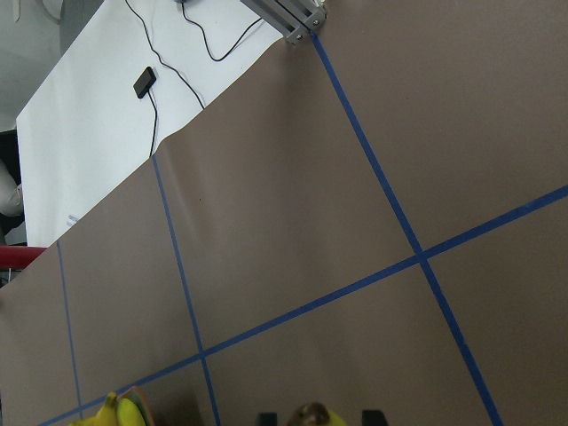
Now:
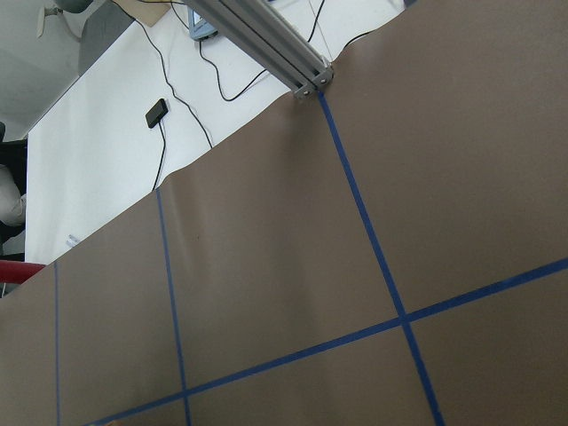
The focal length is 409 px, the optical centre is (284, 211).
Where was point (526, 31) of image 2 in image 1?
out of view
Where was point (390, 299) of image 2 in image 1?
[403, 238]
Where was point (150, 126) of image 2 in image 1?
[139, 96]
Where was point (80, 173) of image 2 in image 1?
[73, 153]
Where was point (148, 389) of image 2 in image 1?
[164, 355]
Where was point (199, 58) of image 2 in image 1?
[183, 20]
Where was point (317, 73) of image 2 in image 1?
[309, 13]
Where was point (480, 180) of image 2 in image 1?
[490, 104]
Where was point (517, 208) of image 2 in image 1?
[531, 128]
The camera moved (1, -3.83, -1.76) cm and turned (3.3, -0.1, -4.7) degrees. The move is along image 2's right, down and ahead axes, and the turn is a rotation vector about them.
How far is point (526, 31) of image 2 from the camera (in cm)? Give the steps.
Same point in image 1: out of view, so can't triangulate
Depth ~ 48.9 cm
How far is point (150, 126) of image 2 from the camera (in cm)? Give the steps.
Same point in image 1: (139, 96)
Lens distortion: small
With the camera's turn undone = (139, 96) rotated by (-3.3, 0.1, 4.7) degrees = (151, 110)
Parallax in y = 110 - 126 = -16 px
Pixels from centre = 110 - 211 = -101 px
Depth = (focal length * move down - pixels from centre * move ahead) / parallax = (409 * (-3.83) - (-101) * (-1.76)) / (-16) = (-1566.47 - 177.76) / (-16) = -1744.23 / (-16) = 109.0 cm
